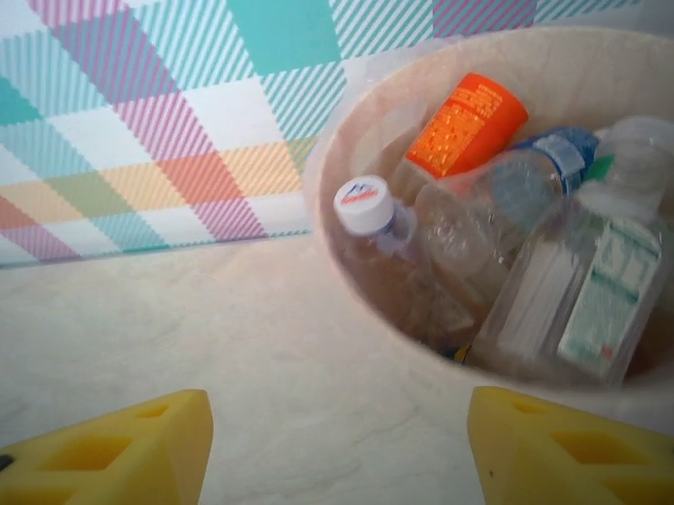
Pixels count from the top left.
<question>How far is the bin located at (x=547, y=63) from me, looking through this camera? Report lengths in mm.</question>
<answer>306 mm</answer>
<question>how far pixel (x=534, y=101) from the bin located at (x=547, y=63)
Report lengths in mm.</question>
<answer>32 mm</answer>
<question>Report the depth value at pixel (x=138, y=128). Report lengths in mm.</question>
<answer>481 mm</answer>
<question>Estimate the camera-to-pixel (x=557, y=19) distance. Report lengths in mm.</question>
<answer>362 mm</answer>
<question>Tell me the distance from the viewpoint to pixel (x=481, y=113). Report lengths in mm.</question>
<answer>286 mm</answer>
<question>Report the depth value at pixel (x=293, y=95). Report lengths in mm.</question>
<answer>437 mm</answer>
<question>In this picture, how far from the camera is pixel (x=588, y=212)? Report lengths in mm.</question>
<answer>213 mm</answer>
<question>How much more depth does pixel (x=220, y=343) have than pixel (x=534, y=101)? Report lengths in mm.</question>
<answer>223 mm</answer>
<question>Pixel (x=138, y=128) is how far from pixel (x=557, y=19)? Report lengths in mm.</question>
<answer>446 mm</answer>
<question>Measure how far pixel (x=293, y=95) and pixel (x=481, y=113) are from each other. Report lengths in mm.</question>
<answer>220 mm</answer>
